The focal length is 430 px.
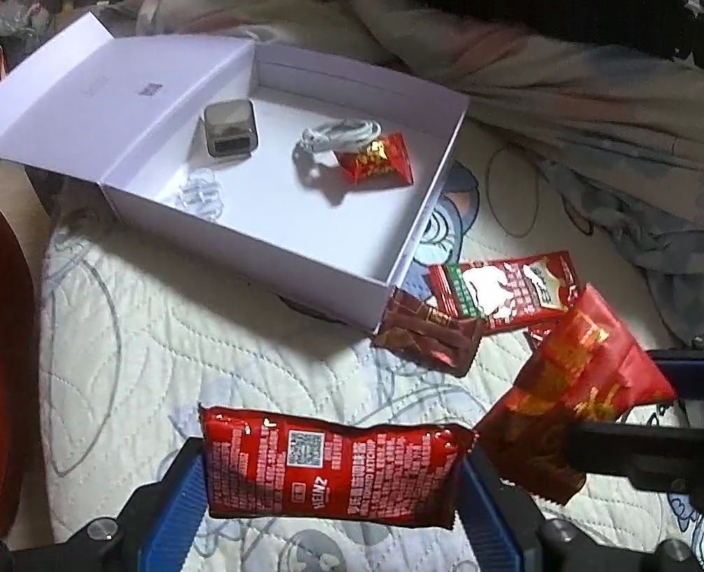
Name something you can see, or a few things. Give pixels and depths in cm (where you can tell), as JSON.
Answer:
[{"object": "open white box", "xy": [336, 226], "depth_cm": 32.9}, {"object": "red Heinz ketchup packet", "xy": [334, 468], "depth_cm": 10.0}, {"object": "white cable", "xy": [341, 136]}, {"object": "grey case", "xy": [230, 127], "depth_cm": 34.2}]

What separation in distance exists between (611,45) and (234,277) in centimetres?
36.0

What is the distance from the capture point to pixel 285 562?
0.20 metres

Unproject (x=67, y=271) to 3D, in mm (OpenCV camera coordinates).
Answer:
(-216, -16, 277)

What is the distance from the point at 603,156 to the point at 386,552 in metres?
0.36

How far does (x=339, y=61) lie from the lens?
37.0 cm

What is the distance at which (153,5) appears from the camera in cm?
40.1

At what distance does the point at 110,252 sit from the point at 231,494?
0.860ft

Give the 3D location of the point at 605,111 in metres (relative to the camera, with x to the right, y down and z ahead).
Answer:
(0.224, -0.158, 0.310)

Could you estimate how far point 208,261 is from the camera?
30.1 centimetres

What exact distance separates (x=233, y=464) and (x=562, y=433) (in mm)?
95

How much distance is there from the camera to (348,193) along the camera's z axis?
34.8 cm

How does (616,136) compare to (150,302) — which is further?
(616,136)

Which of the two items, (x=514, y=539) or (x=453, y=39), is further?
(x=453, y=39)

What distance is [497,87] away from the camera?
38.0 cm

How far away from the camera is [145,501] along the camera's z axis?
7.7cm

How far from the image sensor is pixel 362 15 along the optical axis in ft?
1.36

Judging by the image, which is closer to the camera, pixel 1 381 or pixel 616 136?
pixel 616 136
